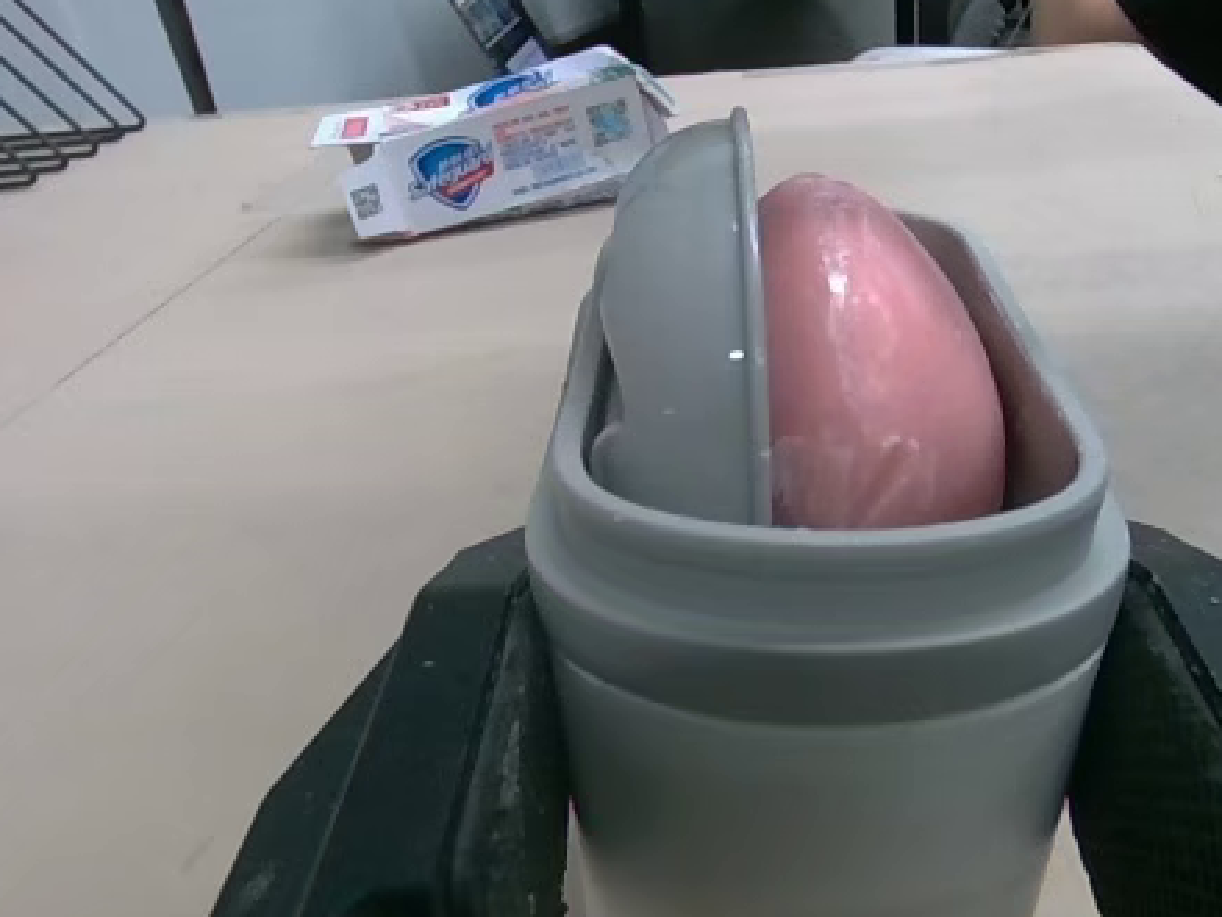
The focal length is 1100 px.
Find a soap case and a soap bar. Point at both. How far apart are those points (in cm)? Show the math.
Soap case: at (826, 759), depth ≈ 6.9 cm
Soap bar: at (870, 357), depth ≈ 7.7 cm
Difference across the image ≈ 2.7 cm
Depth difference = 7.7 - 6.9 = 0.8 cm
Distance = √(difference across the image² + depth difference²) = √(2.7² + 0.8²) = 2.8 cm
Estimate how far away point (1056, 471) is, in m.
0.08
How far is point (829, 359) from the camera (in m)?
0.08
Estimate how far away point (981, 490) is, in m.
0.08
